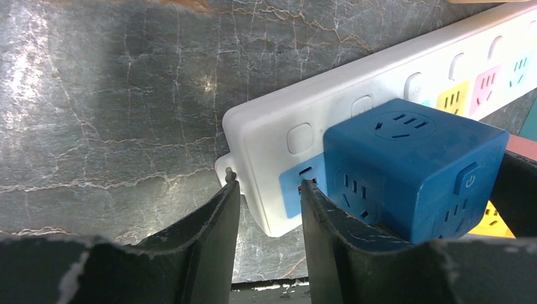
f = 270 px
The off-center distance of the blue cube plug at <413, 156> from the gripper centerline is 5.9 cm to the right.
